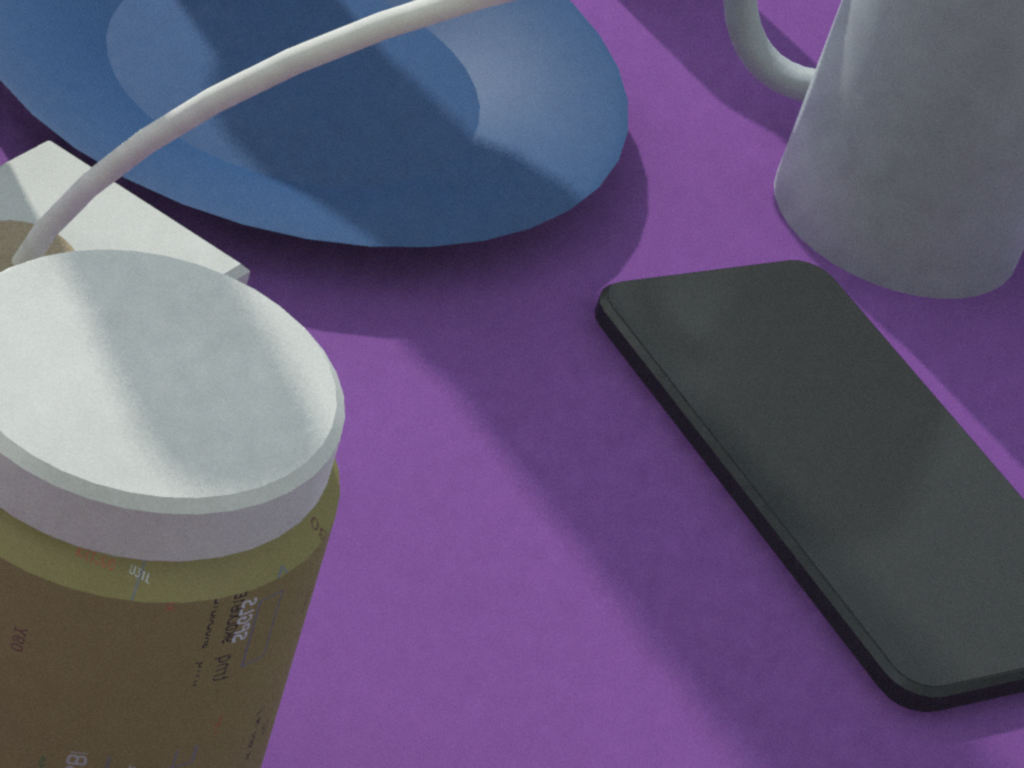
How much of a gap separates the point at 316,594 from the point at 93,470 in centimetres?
18.7

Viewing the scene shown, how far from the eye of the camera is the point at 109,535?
530mm

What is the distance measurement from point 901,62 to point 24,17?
23.8cm

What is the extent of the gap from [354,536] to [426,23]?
0.15 meters

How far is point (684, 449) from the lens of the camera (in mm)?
788

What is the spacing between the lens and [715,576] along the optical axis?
75.2 cm

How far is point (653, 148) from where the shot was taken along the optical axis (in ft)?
2.94

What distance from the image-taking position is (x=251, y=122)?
0.84 metres

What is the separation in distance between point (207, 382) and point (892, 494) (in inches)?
10.81

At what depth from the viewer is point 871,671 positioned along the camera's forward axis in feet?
2.41

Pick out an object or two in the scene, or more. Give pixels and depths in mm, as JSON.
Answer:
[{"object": "phone", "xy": [841, 469], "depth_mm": 785}]

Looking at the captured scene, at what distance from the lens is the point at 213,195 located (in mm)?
797

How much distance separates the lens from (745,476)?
773 millimetres

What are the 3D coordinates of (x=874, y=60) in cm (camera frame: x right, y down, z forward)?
(9.9, -8.8, 84.1)

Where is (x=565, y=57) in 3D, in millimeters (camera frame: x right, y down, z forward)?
(16, -95, 897)

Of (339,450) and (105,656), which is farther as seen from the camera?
(339,450)

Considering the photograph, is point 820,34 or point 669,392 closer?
point 669,392

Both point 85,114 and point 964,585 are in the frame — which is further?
point 85,114
